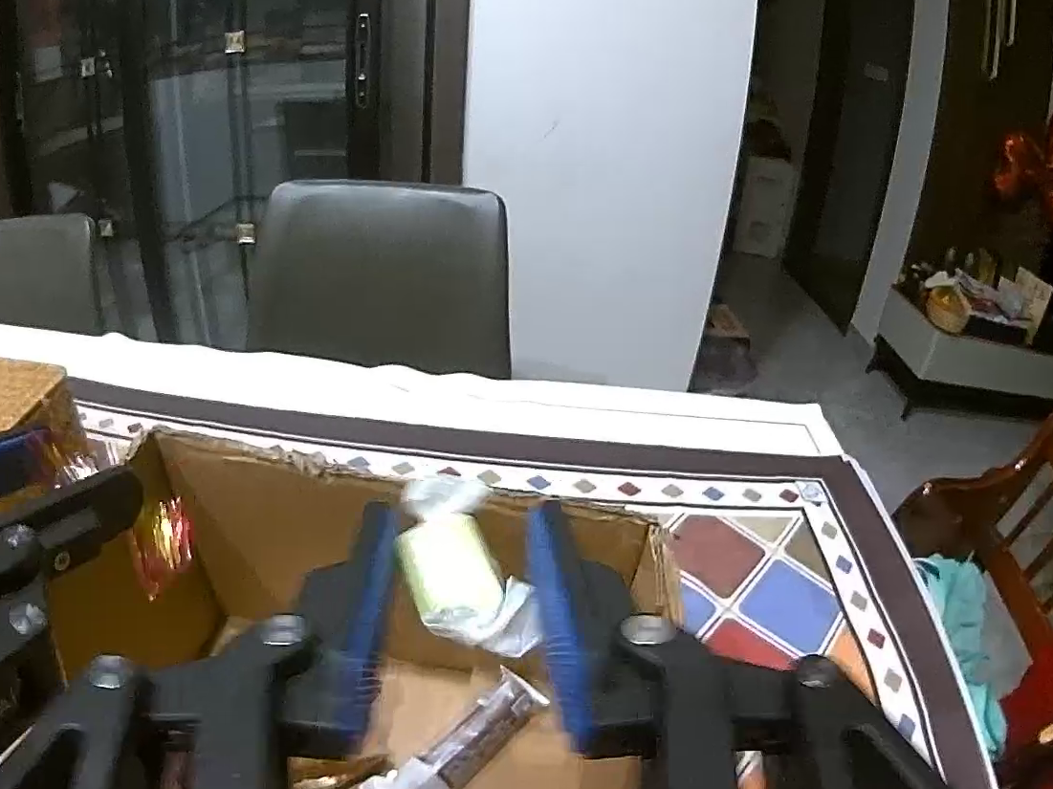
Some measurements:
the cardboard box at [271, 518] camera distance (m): 0.260
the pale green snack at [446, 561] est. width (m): 0.019
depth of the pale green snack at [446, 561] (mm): 120
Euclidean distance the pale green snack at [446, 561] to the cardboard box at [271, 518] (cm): 16.7
